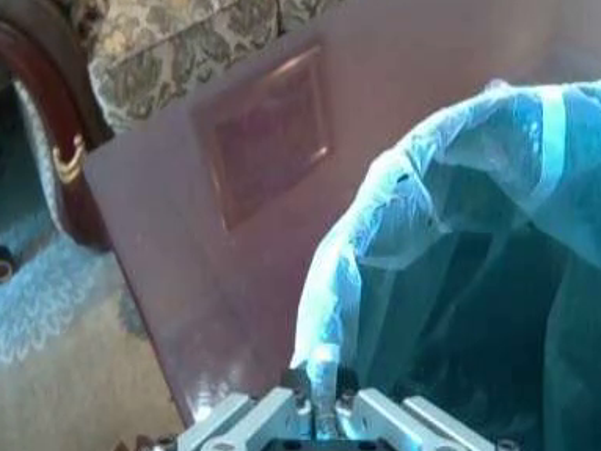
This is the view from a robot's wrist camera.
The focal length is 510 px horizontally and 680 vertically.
[INFO] 3D dist the white bag at pixel x=474, y=194 to point x=303, y=104: 28.1 in.
[INFO] 3D dist point x=322, y=406 to point x=490, y=44: 35.3 in.
[INFO] 3D dist point x=571, y=162 to point x=94, y=365: 51.2 in.
